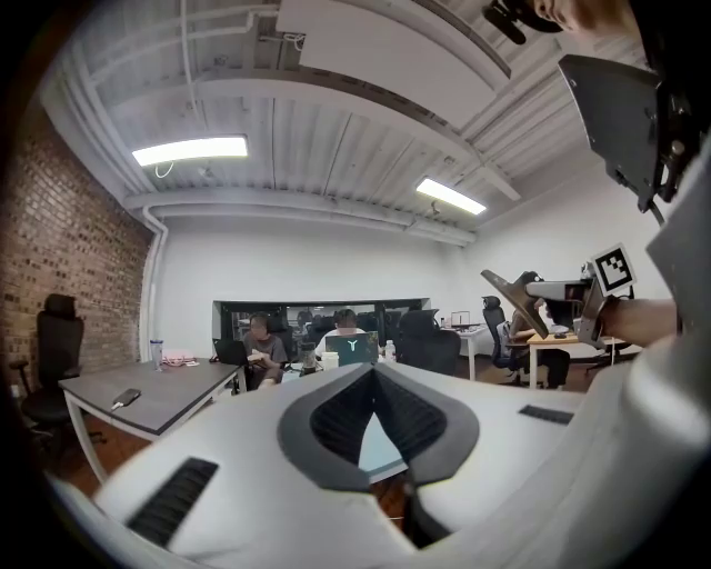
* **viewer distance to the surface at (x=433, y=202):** 7 feet
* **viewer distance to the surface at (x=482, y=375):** 6 feet
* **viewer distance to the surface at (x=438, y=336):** 3 feet
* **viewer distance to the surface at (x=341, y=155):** 5 feet
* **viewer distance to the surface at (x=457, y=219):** 10 feet
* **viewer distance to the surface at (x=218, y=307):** 6 feet
